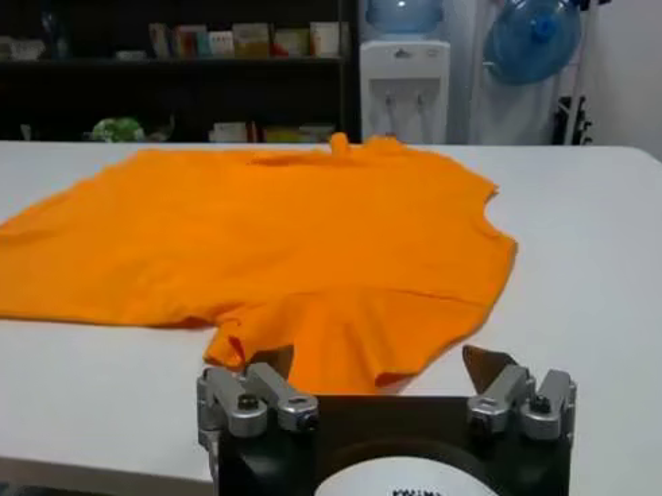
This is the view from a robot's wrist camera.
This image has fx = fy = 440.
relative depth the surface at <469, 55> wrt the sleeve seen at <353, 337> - 1414 millimetres
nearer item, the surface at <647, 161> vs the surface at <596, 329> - The surface at <596, 329>
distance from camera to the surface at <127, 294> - 372 millimetres
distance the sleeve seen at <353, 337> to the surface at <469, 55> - 1722 millimetres
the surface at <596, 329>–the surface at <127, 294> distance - 360 millimetres
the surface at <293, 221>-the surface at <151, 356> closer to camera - The surface at <151, 356>
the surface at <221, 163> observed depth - 635 millimetres
